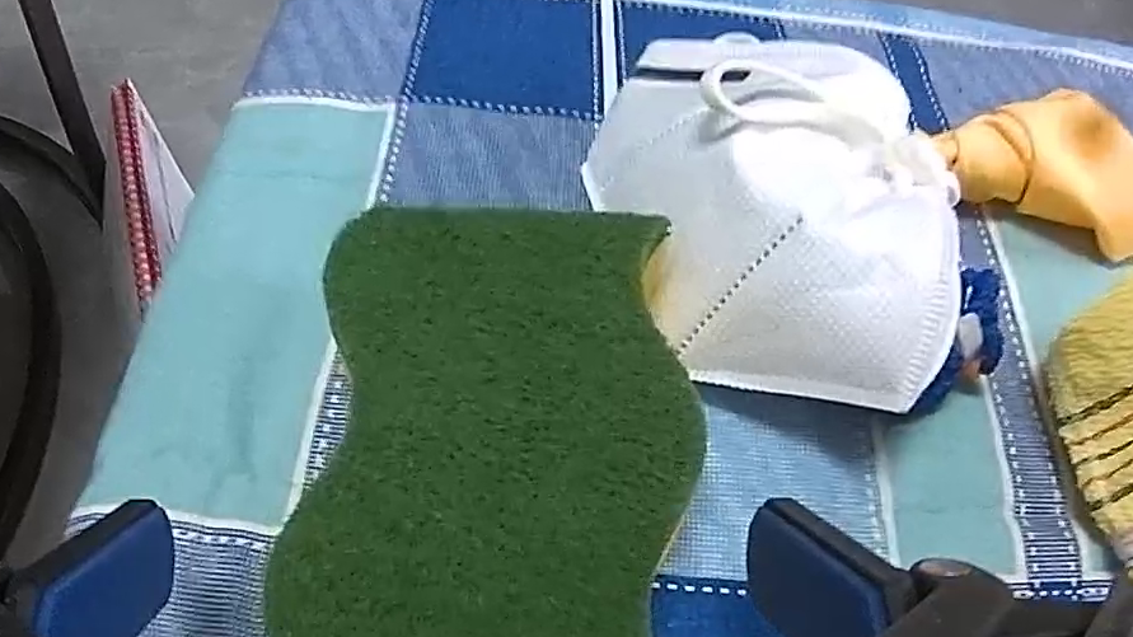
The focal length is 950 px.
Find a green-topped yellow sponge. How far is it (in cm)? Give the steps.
Location: (485, 455)
Edges: (330, 449), (696, 485)
Size in pixels = √((696 − 330)² + (485 − 449)²) = 368 px
Actual size ≈ 6.2 cm
Depth = focal length × actual size / size in pixels = 950 × 6.2 / 368 = 16.0 cm
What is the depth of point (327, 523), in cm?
15.1
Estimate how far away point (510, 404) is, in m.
0.163
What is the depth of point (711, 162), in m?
0.195
